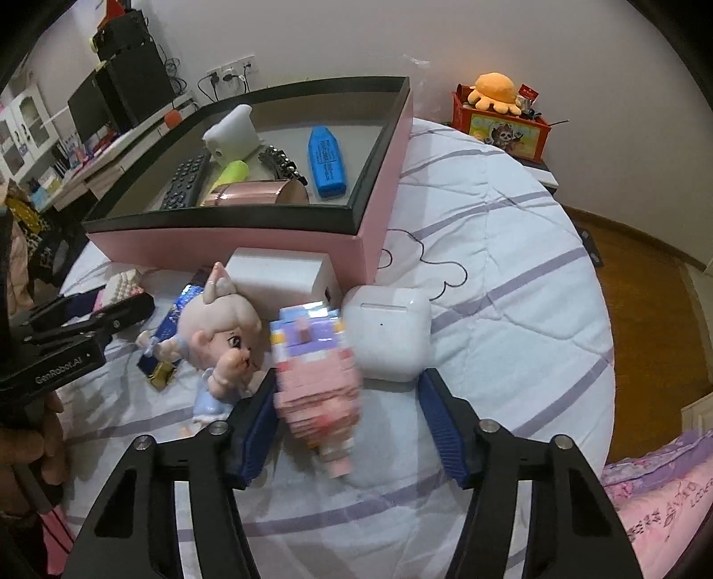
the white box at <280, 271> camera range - 11.5 centimetres.
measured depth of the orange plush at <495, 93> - 58.8 centimetres.
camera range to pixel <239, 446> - 6.9 centimetres.
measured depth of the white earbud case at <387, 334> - 11.5 centimetres.
